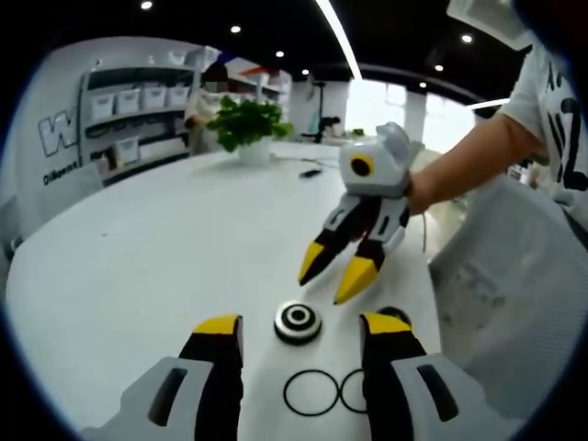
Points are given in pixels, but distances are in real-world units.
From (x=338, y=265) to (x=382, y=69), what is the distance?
16.202ft

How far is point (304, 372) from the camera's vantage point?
12.8cm

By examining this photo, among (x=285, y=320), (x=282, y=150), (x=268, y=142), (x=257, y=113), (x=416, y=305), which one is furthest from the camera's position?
(x=282, y=150)

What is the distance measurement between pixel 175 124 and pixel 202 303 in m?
2.858

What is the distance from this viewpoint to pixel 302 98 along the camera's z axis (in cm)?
412.2

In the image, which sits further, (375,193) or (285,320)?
(375,193)

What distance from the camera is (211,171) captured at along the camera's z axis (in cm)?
70.4

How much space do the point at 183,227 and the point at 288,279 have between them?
23.1 cm

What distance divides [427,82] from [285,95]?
3554mm

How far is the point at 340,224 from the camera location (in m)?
0.219

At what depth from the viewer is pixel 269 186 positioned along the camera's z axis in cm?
52.6

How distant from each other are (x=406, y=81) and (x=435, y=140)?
1.666m

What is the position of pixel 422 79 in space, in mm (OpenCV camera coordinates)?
(2890, -3419, 2891)

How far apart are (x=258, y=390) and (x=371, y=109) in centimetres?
521.9

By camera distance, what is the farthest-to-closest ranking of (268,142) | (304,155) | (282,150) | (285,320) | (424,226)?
(282,150) → (304,155) → (268,142) → (424,226) → (285,320)

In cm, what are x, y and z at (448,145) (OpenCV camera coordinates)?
(371.8, -198.5, 346.8)

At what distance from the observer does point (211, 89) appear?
1.232 meters

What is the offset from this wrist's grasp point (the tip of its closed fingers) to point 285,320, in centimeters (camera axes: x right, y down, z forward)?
(-1.5, 2.3, 4.0)

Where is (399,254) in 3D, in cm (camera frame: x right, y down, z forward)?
(15.9, 4.6, 27.8)

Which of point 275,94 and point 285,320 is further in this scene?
point 275,94

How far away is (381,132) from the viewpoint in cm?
18.3

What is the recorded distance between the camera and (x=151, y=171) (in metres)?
0.781

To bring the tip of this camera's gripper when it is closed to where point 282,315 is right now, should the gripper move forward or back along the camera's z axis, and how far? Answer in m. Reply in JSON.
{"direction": "forward", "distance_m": 0.044}

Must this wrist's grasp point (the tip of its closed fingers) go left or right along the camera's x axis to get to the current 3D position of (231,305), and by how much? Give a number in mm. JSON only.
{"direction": "left", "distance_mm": 74}

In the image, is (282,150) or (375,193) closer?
(375,193)

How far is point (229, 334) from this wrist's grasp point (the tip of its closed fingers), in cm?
5.0

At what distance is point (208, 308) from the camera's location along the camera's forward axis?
7.00 inches
